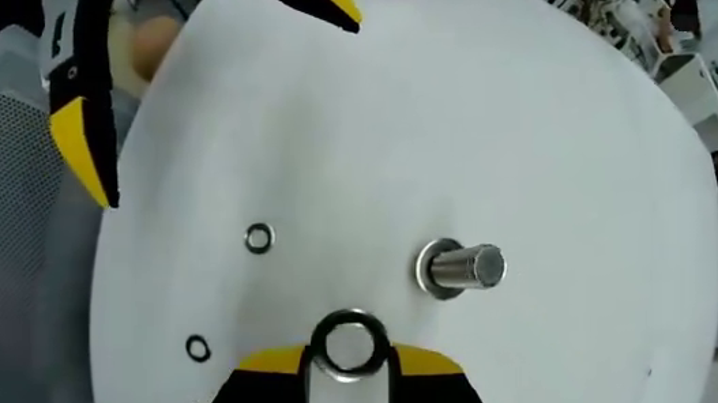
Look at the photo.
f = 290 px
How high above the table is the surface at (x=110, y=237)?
Its height is 0.0 cm.

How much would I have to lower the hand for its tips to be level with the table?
The tips are 3.8 cm up.

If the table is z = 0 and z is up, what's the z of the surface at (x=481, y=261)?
Its height is 6.7 cm.

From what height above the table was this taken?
It's 17.2 cm up.

